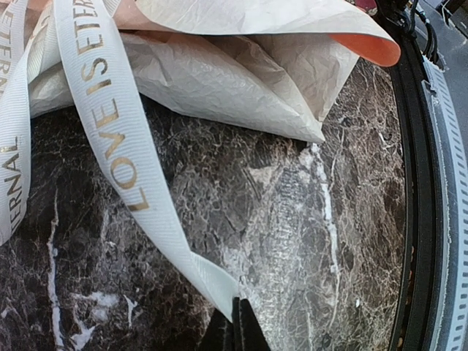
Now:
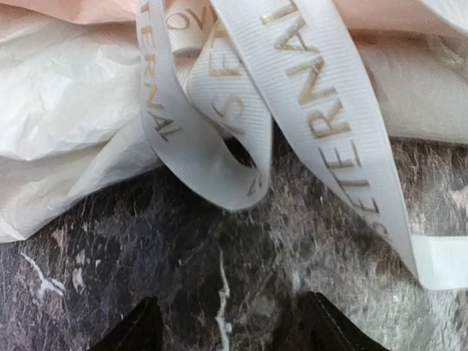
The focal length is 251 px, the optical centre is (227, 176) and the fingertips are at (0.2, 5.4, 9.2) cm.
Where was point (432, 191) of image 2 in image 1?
[230, 165]
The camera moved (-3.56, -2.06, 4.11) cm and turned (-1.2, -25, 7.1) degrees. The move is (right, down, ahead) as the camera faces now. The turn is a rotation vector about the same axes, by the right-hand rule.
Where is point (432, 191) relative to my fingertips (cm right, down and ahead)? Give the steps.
Same point in image 1: (230, 165)
Lens distortion: too large to triangulate
Depth by eye ≈ 9.2 cm
Right of the camera ≈ 9.7 cm
Down from the camera ≈ 0.7 cm
Offset = (right, down, depth) − fingertips = (9.7, 0.7, 9.2) − (0.2, 5.4, 9.2) = (9.5, -4.7, 0.0) cm
Between the fingers? no
